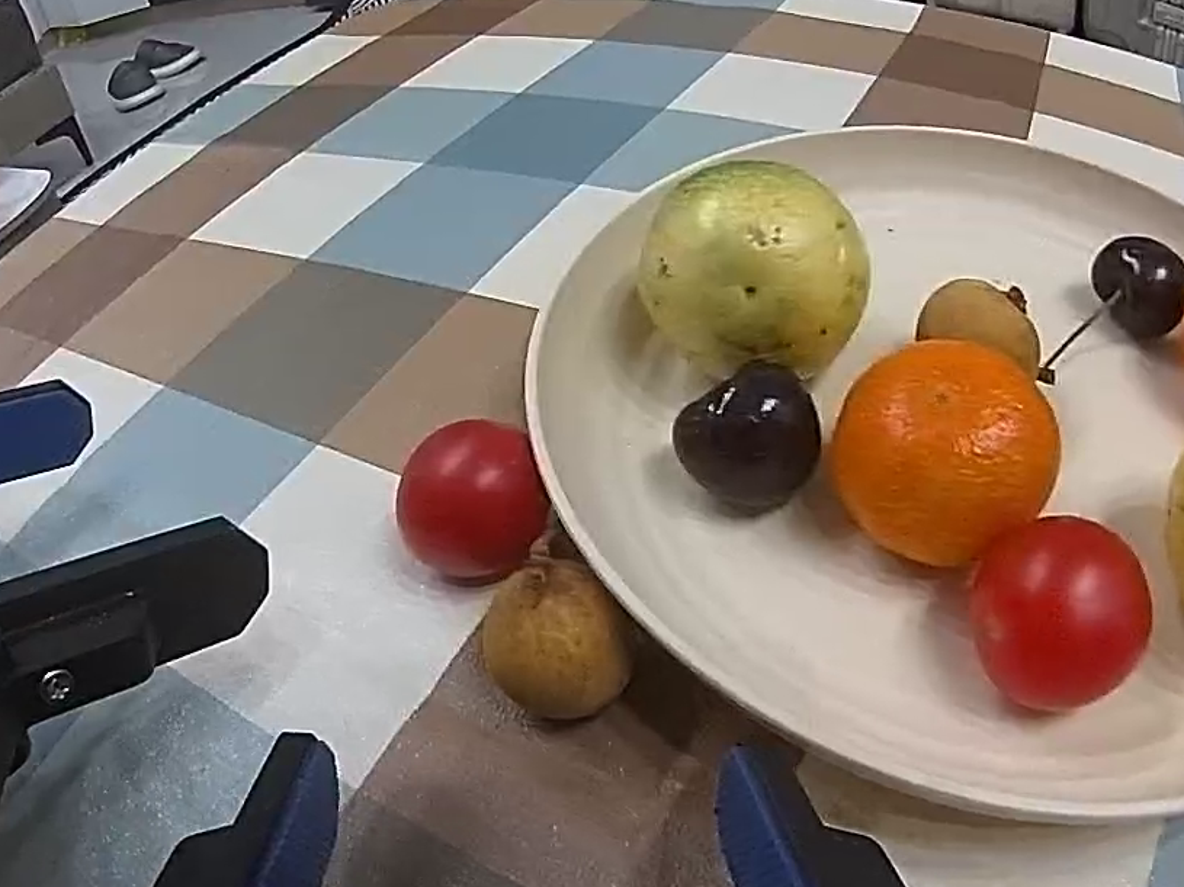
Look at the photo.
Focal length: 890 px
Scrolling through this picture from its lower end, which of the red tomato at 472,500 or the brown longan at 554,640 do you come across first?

the brown longan

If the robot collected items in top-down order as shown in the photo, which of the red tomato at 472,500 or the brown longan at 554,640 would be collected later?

the brown longan

